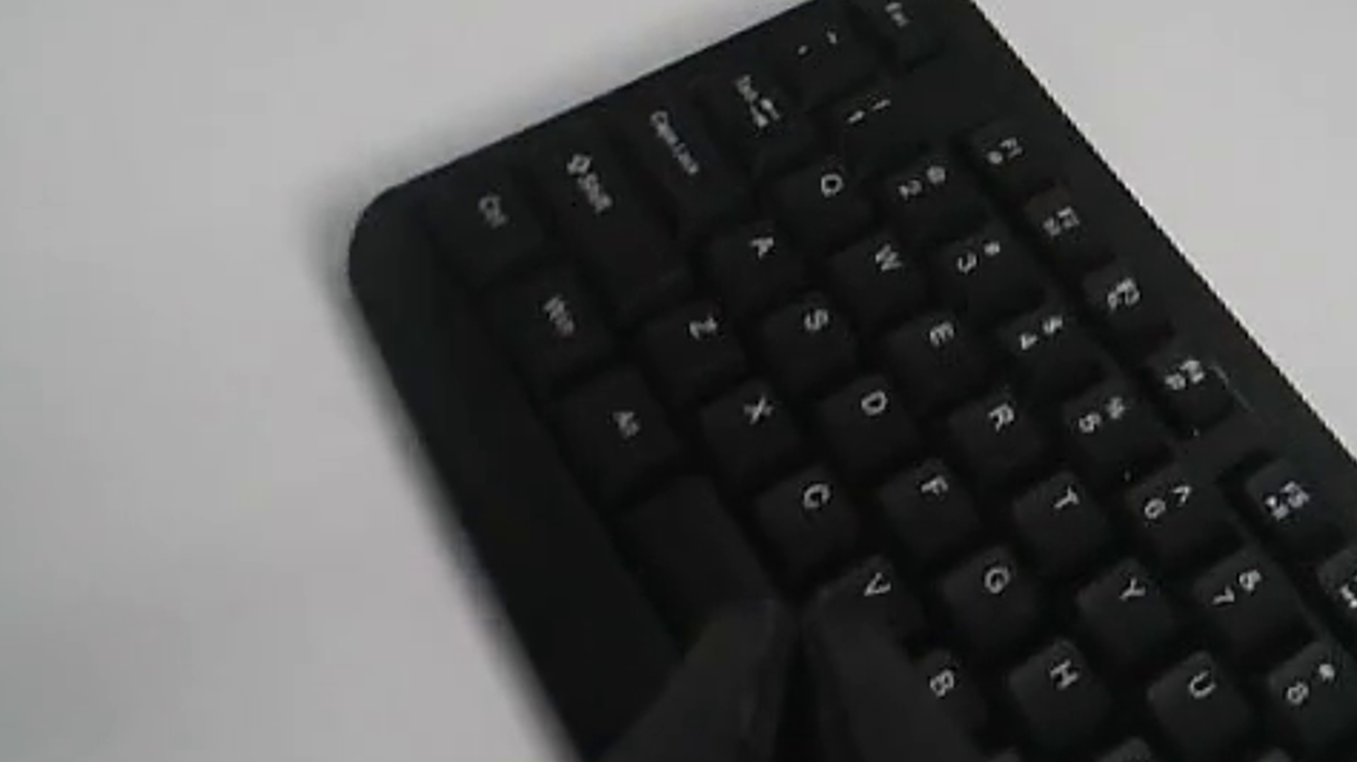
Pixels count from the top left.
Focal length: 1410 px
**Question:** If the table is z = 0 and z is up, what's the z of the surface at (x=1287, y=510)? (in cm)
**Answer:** roughly 2.4cm

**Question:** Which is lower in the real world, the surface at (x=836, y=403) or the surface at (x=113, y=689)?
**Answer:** the surface at (x=113, y=689)

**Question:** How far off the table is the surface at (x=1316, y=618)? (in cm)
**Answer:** roughly 2.1cm

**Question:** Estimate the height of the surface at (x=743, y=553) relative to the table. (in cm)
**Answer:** roughly 2.0cm

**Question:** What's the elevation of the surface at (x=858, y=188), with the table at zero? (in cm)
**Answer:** roughly 2.1cm

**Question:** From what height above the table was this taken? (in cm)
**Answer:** roughly 24.3cm

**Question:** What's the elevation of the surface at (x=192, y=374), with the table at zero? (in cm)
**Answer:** roughly 0.0cm

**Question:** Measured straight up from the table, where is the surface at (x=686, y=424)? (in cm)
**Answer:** roughly 1.8cm

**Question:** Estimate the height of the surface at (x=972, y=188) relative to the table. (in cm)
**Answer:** roughly 2.0cm

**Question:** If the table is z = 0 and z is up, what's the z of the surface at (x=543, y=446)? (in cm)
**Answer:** roughly 1.6cm

